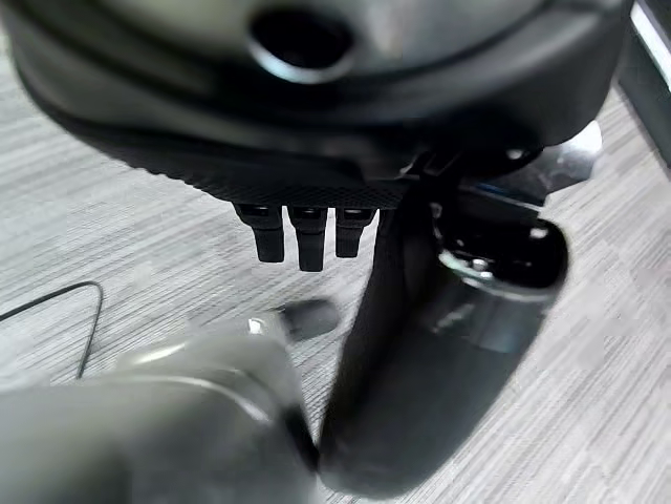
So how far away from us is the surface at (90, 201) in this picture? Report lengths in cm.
51.1 centimetres
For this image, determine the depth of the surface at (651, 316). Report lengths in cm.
83.7 centimetres
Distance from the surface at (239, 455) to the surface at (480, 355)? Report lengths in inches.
5.2 inches
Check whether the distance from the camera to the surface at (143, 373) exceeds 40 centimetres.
no
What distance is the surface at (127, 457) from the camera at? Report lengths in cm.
12.1 centimetres
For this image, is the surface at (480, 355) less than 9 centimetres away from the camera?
yes
